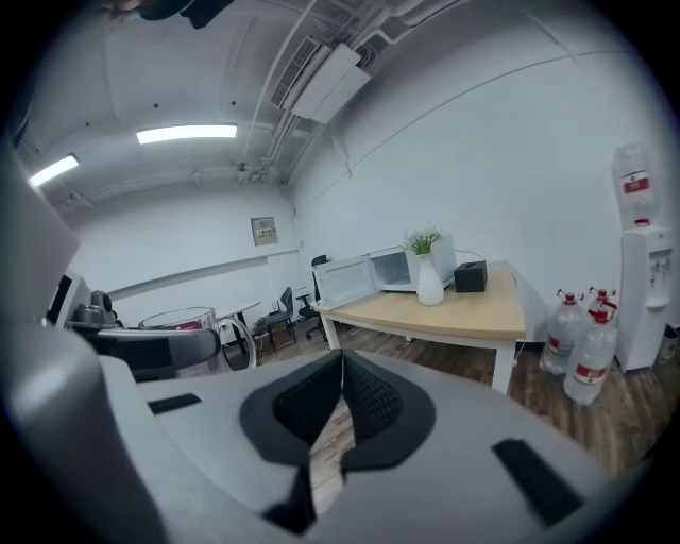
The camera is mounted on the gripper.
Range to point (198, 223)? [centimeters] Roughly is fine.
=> I'd estimate 220 centimeters.
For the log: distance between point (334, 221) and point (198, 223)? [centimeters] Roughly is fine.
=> Estimated: 244 centimeters.
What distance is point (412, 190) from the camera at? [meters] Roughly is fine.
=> Close to 1.35 meters.
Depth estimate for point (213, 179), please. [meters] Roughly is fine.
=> 2.32 meters, roughly.
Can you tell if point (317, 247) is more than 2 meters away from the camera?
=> Yes
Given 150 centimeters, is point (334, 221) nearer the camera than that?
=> No
